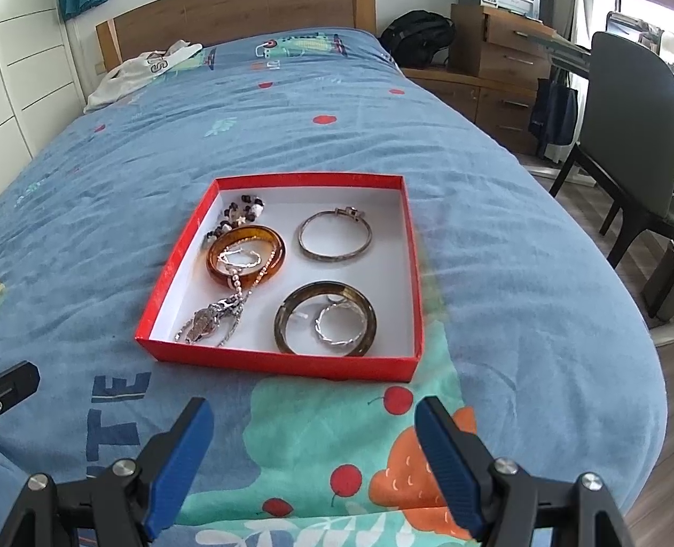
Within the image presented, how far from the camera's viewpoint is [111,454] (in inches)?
6.77

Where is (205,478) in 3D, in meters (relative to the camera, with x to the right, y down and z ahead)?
(-0.085, 0.132, 0.170)

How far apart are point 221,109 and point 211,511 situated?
754 mm

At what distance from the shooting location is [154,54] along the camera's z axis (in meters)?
1.146

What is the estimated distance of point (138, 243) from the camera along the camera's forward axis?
321 mm

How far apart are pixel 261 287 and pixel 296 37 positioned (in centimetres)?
140.7

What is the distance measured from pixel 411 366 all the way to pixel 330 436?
6.7 cm

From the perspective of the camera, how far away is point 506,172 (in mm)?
426

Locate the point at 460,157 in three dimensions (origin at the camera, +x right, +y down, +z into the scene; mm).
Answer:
(179, -172, 434)

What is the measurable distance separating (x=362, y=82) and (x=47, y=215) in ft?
2.636

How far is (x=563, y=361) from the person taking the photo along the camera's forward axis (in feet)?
0.673

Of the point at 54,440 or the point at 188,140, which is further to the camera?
the point at 188,140

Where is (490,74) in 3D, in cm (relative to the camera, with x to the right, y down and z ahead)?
(79.6, -104.6, 133.6)

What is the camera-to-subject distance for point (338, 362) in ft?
0.645

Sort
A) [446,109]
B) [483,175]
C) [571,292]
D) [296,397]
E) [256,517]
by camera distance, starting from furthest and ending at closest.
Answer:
1. [446,109]
2. [483,175]
3. [571,292]
4. [296,397]
5. [256,517]

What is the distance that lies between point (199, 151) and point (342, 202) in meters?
0.298

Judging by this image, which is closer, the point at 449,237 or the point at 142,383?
the point at 142,383

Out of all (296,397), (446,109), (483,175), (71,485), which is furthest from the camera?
(446,109)

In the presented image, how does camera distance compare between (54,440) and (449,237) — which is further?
(449,237)

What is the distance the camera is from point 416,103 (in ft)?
2.168

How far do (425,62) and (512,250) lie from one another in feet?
5.126

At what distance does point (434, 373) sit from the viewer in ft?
0.697

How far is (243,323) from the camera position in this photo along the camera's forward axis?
0.254 meters
